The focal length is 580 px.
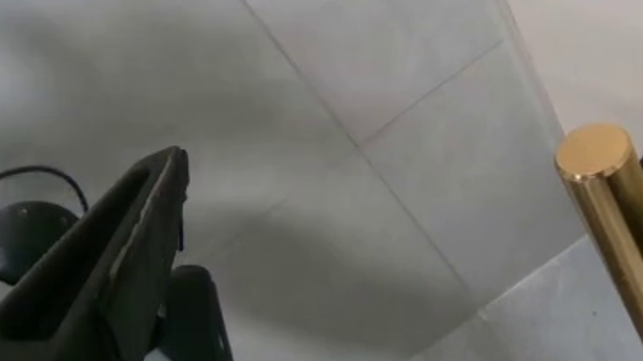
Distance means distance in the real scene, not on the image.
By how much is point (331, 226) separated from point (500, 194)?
22.4 cm

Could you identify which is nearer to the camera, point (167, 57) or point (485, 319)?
point (167, 57)

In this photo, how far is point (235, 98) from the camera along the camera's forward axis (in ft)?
2.006

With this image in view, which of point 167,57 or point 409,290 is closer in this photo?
point 167,57

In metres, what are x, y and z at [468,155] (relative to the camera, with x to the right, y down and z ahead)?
(0.182, -0.031, 0.696)

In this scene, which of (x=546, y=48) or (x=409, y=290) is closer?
(x=546, y=48)

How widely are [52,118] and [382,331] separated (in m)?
0.522

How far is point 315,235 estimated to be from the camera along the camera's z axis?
72.8 centimetres

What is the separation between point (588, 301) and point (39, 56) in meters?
0.755

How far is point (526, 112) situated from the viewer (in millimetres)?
675

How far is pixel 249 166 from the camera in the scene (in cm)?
65.9

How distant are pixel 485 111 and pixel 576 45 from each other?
177 millimetres

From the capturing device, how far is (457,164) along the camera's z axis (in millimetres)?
699

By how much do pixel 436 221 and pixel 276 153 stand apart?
9.22 inches

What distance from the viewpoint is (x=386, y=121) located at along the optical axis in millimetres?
651

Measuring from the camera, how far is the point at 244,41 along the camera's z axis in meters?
0.579

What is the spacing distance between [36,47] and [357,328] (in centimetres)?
54.0

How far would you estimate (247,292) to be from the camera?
0.767m

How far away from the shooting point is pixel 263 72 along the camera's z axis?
59.9 cm

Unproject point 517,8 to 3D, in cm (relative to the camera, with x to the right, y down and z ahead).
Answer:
(20.4, -17.8, 57.9)

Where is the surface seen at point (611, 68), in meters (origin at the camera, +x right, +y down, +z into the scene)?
(0.241, -0.093, 0.456)
